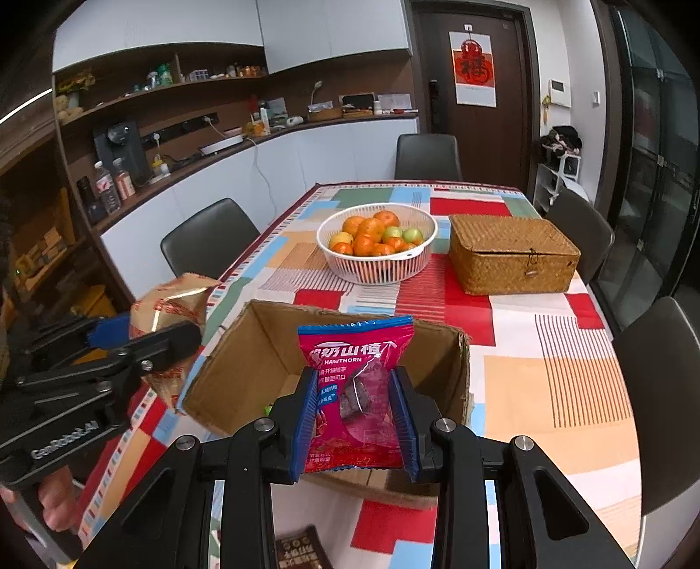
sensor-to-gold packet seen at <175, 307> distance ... 133 millimeters
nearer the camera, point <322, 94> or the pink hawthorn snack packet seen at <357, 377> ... the pink hawthorn snack packet seen at <357, 377>
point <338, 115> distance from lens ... 1640 millimeters
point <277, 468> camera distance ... 61 millimeters
